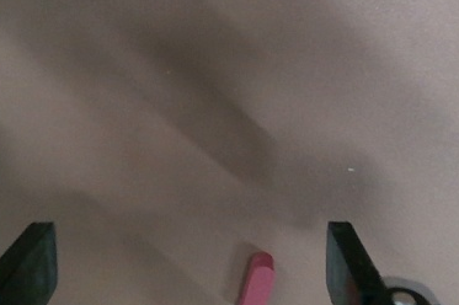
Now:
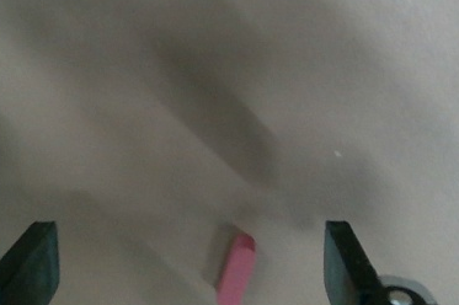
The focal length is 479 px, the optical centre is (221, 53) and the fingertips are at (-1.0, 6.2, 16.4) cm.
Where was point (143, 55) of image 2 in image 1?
[141, 65]
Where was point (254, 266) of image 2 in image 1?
[273, 283]
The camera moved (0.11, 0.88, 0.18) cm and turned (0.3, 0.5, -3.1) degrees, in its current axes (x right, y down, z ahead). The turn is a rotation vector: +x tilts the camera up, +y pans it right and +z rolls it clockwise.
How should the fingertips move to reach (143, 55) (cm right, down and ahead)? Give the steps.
Match in image 1: (141, 65)
Lens distortion: small
Corrected for the turn = (141, 65) rotated by (-0.3, -0.5, 3.1) degrees = (136, 63)
Shift in y = 63 - 55 = 8 px, too small to triangulate
Depth by eye ≈ 16.0 cm
Right of the camera = (x - centre x) * depth / focal length = (143 - 221) * 16.0 / 479 = -2.6 cm
Down from the camera = (y - centre y) * depth / focal length = (55 - 53) * 16.0 / 479 = 0.1 cm
Offset = (right, down, depth) - fingertips = (-2.6, 0.1, 16.0) - (-1.0, 6.2, 16.4) = (-1.6, -6.1, -0.4) cm
Is that point where the fingertips would close? no
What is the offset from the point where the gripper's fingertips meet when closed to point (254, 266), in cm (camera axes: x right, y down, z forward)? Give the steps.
Match in image 1: (273, 283)
Lens distortion: small
Corrected for the turn = (273, 283) rotated by (-0.3, -0.5, 3.1) degrees = (256, 288)
Shift in y = 288 - 266 = 22 px
Pixels from centre = 288 - 53 = 235 px
Depth = (focal length * move down - pixels from centre * move ahead) / shift = (479 * 0.88 - 235 * 0.18) / 22 = (421.52 - 42.3) / 22 = 379.22 / 22 = 17.2 cm
Right of the camera = (x - centre x) * depth / focal length = (254 - 221) * 17.2 / 479 = 1.2 cm
Down from the camera = (y - centre y) * depth / focal length = (266 - 53) * 17.2 / 479 = 7.6 cm
Offset = (right, down, depth) - fingertips = (1.2, 7.6, 17.2) - (-1.0, 6.2, 16.4) = (2.2, 1.4, 0.8) cm
Is that point where the fingertips would close? maybe
